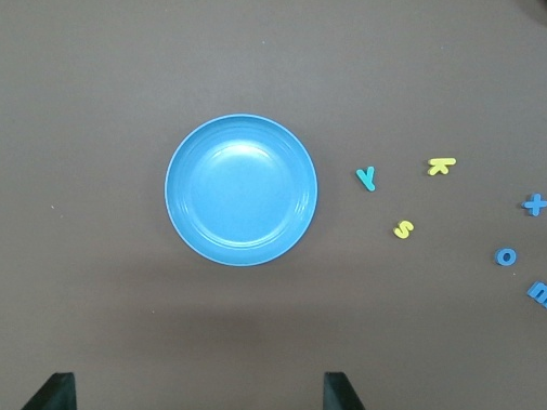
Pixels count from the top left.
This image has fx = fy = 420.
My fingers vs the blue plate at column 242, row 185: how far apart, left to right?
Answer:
About 2.9 cm right.
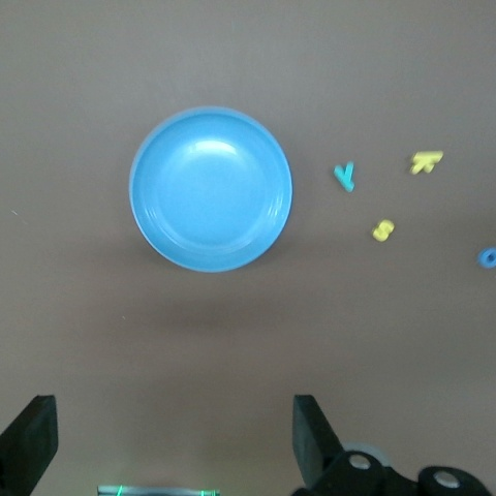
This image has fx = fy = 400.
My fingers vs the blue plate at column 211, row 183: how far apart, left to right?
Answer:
About 2.2 cm right.
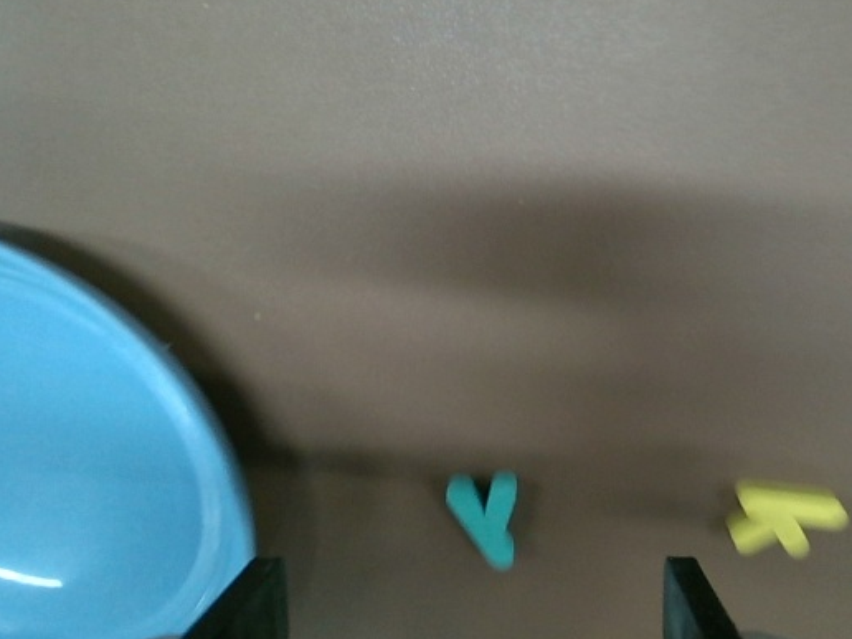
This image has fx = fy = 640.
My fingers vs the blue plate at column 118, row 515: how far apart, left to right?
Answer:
About 13.0 cm left.
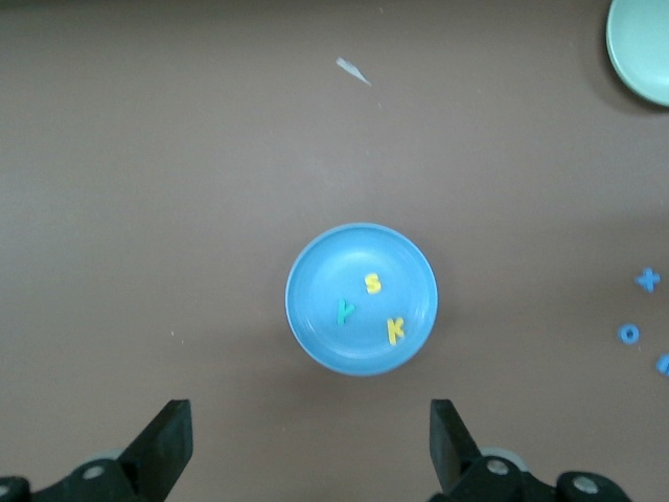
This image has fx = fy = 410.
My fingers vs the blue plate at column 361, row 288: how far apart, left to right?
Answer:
About 4.1 cm right.
